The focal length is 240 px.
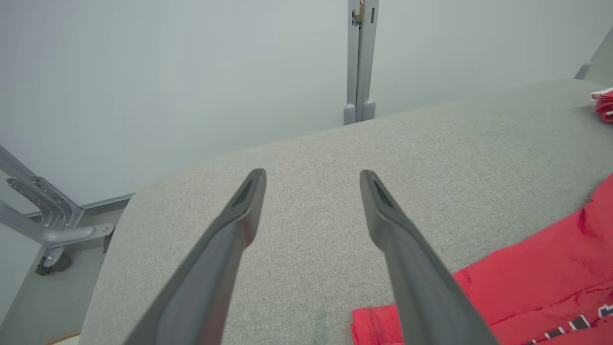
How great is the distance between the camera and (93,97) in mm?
570

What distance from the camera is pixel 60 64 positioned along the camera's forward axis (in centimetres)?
50.4

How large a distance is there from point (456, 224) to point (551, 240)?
0.100 meters

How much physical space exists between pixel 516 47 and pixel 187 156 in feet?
3.776

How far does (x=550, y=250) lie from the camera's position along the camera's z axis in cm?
24.4

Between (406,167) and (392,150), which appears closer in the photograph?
(406,167)

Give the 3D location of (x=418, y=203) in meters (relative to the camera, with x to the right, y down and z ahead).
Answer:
(0.153, 0.052, 0.312)

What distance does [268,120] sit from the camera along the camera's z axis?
732 millimetres

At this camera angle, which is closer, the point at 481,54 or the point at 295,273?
the point at 295,273

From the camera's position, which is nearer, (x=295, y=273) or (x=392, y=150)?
(x=295, y=273)

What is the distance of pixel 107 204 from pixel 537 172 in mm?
1145

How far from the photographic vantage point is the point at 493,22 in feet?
2.202

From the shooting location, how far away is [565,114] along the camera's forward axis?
42.8 cm

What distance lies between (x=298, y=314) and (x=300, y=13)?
0.609m

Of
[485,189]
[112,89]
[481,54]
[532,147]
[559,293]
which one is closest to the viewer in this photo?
[559,293]

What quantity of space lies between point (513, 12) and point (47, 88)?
129.0 centimetres

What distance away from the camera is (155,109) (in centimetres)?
63.0

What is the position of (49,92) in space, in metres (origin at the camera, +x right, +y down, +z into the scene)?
(-0.625, -0.179, 0.535)

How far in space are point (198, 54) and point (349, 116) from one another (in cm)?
47.8

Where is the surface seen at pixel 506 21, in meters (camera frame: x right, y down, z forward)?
(0.620, -0.442, 0.680)

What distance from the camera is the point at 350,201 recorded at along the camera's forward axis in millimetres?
327

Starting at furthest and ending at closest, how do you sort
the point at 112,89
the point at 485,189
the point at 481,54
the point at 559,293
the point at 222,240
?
the point at 481,54, the point at 112,89, the point at 485,189, the point at 559,293, the point at 222,240

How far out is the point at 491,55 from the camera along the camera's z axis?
0.747m
